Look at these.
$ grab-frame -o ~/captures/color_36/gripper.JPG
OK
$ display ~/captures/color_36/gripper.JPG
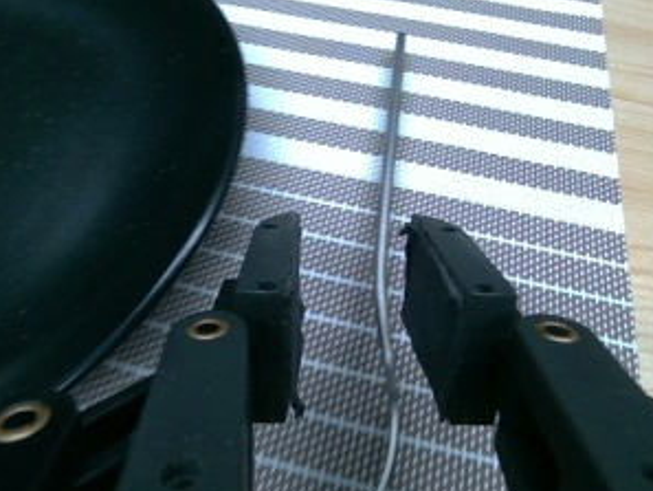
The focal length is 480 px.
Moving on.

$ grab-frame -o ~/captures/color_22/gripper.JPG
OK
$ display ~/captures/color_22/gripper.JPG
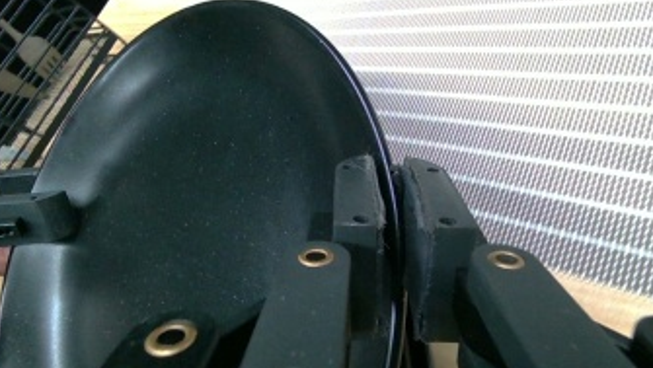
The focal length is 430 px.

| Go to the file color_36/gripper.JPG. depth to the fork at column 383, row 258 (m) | 0.137 |
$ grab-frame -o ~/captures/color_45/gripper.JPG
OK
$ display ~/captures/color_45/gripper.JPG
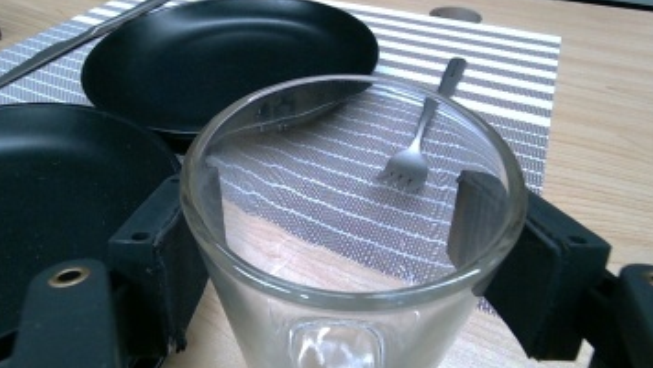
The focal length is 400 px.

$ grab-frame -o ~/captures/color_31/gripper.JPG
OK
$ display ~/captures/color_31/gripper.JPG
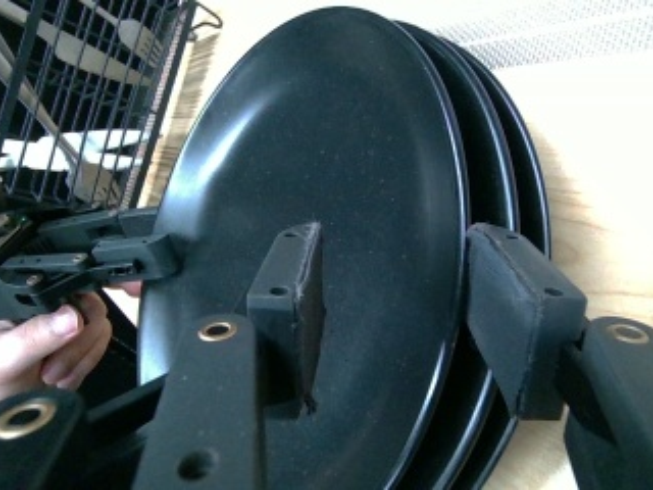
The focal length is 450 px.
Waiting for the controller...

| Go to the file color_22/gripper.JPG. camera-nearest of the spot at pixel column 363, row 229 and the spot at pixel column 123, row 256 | spot at pixel column 363, row 229 |
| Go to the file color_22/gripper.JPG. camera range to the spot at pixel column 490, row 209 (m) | 0.154 |
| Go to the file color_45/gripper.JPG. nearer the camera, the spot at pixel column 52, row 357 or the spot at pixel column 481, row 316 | spot at pixel column 52, row 357 |
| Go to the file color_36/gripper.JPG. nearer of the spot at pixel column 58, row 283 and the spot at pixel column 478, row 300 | spot at pixel column 478, row 300 |
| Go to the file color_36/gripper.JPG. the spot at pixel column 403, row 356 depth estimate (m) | 0.125 |
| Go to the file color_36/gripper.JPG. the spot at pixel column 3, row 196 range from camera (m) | 0.136 |
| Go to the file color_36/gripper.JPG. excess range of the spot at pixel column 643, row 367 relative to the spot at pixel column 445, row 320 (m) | 0.046 |
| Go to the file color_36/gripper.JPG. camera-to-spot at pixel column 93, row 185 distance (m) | 0.138 |
